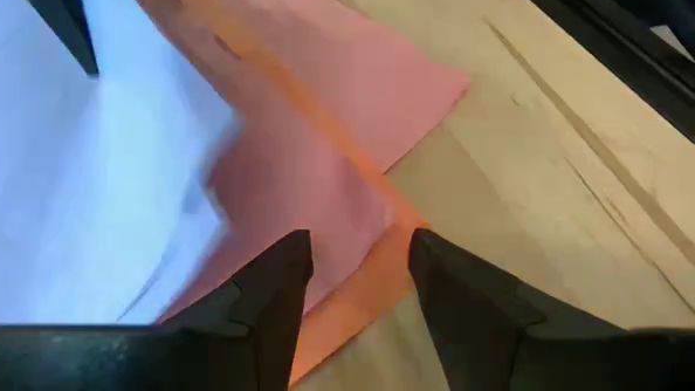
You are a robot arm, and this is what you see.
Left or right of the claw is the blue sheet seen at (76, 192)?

Going by the photo, left.

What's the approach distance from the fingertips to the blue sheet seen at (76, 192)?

It's 3.6 cm.

